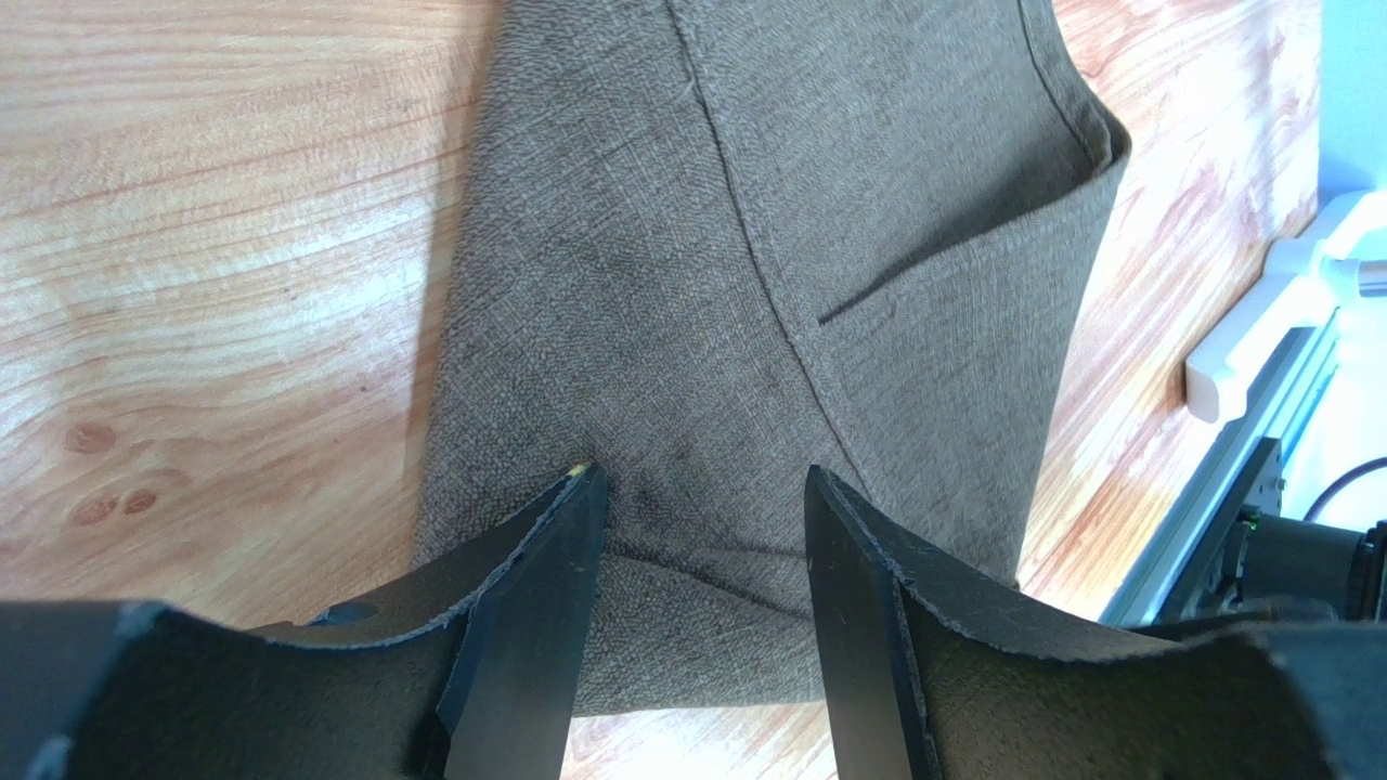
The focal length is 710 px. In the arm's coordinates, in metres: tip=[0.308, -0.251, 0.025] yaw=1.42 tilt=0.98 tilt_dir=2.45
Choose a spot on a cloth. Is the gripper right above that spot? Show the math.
Cloth: pixel (792, 182)
Spot straight below the gripper: (649, 471)
Offset right in the image: about 0.042 m
Offset up in the image: about 0.071 m
Image right, in the arm's axes = (cos(yaw), sin(yaw)) = (cos(1.42), sin(1.42)) = (0.150, 0.989)
Image up, in the arm's axes = (-sin(yaw), cos(yaw)) = (-0.989, 0.150)
Move = offset right * image right + offset up * image up = 0.042 * (0.150, 0.989) + 0.071 * (-0.989, 0.150) = (-0.064, 0.052) m
Target = tip + move = (0.308, -0.251) + (-0.064, 0.052) = (0.244, -0.199) m
Length of the move = sqrt((-0.064)^2 + 0.052^2) = 0.082 m
Lined up (within 0.02 m)? 0.082 >= 0.02, so no
